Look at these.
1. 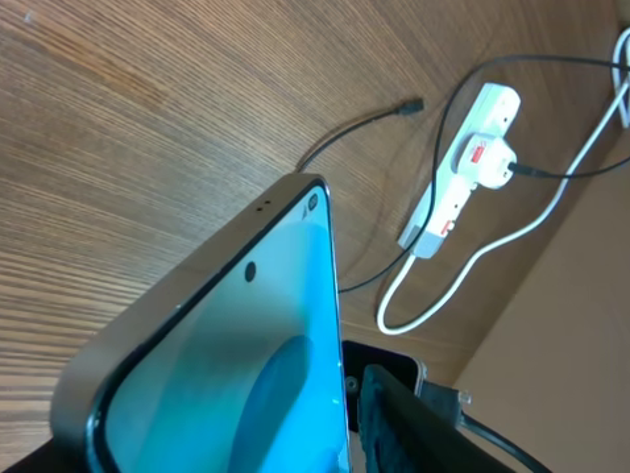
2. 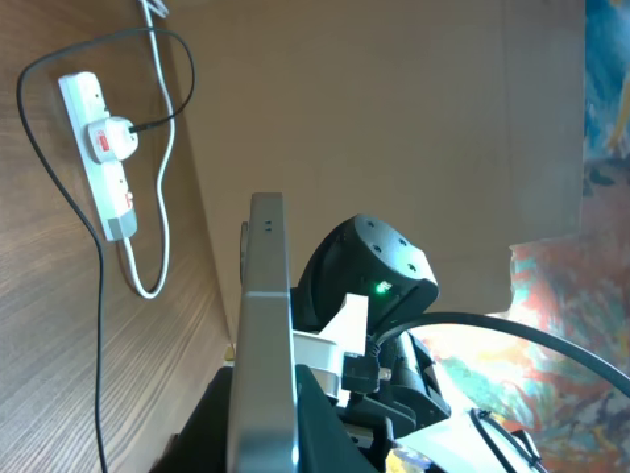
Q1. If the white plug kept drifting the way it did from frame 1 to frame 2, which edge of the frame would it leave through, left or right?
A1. Left

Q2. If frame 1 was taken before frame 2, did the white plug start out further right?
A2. Yes

